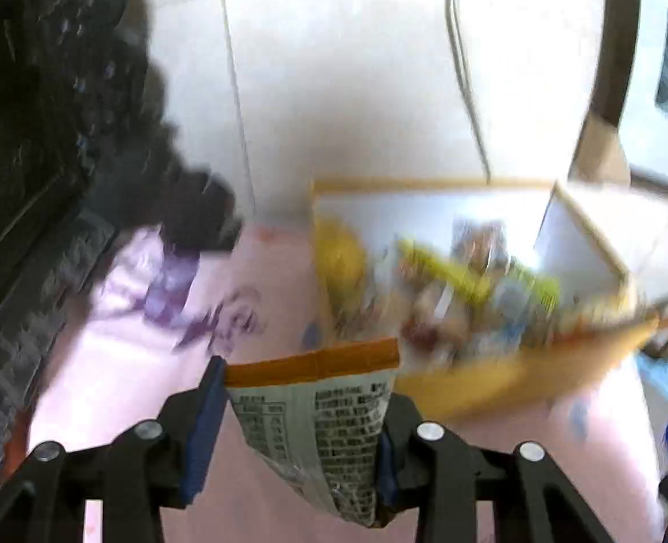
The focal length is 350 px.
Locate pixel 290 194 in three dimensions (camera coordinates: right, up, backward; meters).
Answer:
(-0.059, 0.108, -0.484)

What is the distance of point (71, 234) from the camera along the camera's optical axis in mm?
339

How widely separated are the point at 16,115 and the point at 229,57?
258 mm

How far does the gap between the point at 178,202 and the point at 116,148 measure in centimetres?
10.4

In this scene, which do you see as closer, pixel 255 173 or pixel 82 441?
pixel 82 441

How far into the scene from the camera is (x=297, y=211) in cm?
50.4

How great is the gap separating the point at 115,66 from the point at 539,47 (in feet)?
1.582

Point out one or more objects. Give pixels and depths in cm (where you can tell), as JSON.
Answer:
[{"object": "hanging cable", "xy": [460, 53]}, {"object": "small orange-topped snack packet", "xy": [322, 415], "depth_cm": 8.7}, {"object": "yellow cardboard box", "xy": [471, 386], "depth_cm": 22.1}]

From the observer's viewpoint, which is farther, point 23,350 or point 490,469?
point 23,350

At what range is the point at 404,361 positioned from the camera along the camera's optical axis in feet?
0.946

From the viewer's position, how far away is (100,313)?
37.1 cm

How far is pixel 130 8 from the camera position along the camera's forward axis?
282 millimetres

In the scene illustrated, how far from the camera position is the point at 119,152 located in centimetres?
34.4

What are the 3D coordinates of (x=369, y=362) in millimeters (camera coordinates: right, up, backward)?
(9, -22, -82)

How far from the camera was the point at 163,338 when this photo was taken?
0.353m

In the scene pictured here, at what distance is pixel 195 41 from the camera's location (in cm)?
32.6

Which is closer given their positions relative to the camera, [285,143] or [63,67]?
[63,67]

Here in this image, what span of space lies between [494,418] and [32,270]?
503mm
